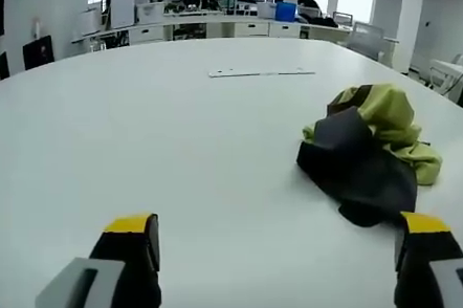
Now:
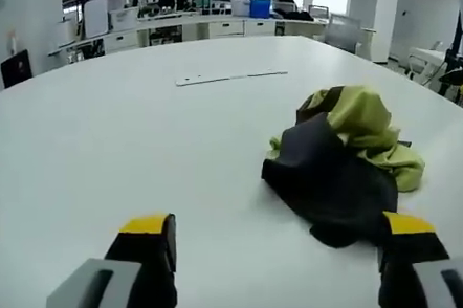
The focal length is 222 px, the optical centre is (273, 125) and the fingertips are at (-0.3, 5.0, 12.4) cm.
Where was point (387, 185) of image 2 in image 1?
[408, 177]
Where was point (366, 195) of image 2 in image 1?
[389, 183]
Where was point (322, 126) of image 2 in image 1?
[353, 117]
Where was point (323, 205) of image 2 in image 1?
[351, 188]
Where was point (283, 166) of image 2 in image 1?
[320, 148]
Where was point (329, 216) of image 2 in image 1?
[357, 197]
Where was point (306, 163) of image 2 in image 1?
[340, 147]
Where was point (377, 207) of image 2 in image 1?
[399, 196]
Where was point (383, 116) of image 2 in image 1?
[407, 113]
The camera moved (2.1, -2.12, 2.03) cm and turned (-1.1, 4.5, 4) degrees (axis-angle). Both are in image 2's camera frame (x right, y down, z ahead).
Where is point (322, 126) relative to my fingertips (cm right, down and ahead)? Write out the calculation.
Match in image 1: (353, 117)
Lens distortion: small
Without the rotation = (353, 117) rotated by (1.1, -4.5, -4) degrees = (333, 108)
Disparity in y = 108 - 126 = -18 px
Pixels from centre = 108 - 125 = -17 px
Depth = (focal length × move down - pixels from centre × move ahead) / disparity = (222 × (-2.12) - (-17) × 2.03) / (-18) = (-470.64 - (-34.51)) / (-18) = -436.13 / (-18) = 24.2 cm
Right of the camera = (x - centre x) × depth / focal length = (322 - 273) × 24.2 / 222 = 5.3 cm
Down from the camera = (y - centre y) × depth / focal length = (126 - 125) × 24.2 / 222 = 0.1 cm
From the fingertips = (right, down, depth) - fingertips = (5.3, 0.1, 24.2) - (-0.3, 5.0, 12.4) = (5.6, -4.9, 11.8) cm
Would closing now pinch that exact spot? no
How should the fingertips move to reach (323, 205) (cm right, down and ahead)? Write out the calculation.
Match in image 1: (351, 188)
Lens distortion: small
Without the rotation = (351, 188) rotated by (1.1, -4.5, -4) degrees = (335, 177)
Disparity in y = 177 - 205 = -28 px
Pixels from centre = 177 - 125 = 52 px
Depth = (focal length × move down - pixels from centre × move ahead) / disparity = (222 × (-2.12) - 52 × 2.03) / (-28) = (-470.64 - 105.56) / (-28) = -576.2 / (-28) = 20.6 cm
Right of the camera ≈ 4.9 cm
Down from the camera ≈ 8.0 cm
From the fingertips = (right, down, depth) - fingertips = (4.9, 8.0, 20.6) - (-0.3, 5.0, 12.4) = (5.2, 3.0, 8.2) cm
Would closing now pinch that exact spot? no
